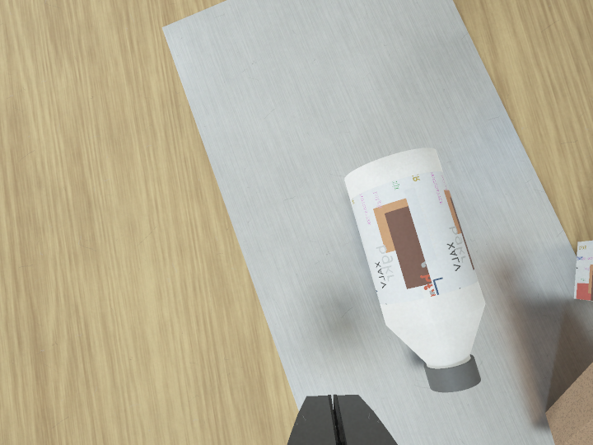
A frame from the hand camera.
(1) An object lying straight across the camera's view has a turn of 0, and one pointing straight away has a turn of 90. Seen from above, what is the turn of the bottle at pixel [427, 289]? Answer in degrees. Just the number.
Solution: 75
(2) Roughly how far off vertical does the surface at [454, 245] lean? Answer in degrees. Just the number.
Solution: 55
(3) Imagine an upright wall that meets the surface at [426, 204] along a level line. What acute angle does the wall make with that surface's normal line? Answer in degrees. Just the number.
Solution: 15
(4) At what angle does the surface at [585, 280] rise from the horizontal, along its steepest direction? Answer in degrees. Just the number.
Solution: 90
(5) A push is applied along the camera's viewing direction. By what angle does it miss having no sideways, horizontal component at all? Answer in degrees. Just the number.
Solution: 9
